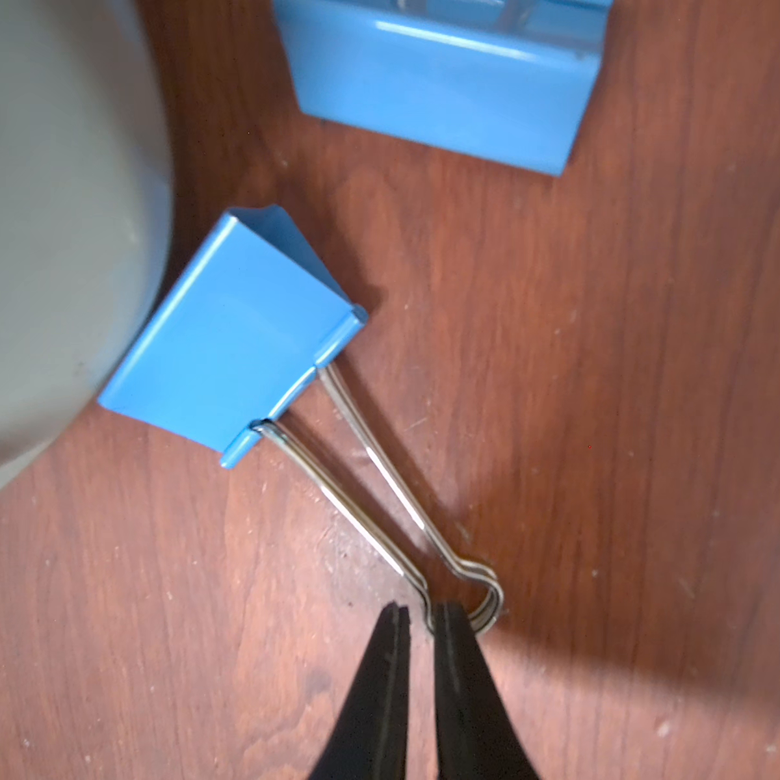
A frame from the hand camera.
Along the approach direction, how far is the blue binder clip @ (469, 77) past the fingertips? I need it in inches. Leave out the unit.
0.7
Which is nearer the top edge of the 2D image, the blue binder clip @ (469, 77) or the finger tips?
the blue binder clip @ (469, 77)
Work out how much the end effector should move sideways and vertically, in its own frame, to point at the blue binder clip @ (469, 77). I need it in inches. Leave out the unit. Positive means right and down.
[0.2, -3.8]
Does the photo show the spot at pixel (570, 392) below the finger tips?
no
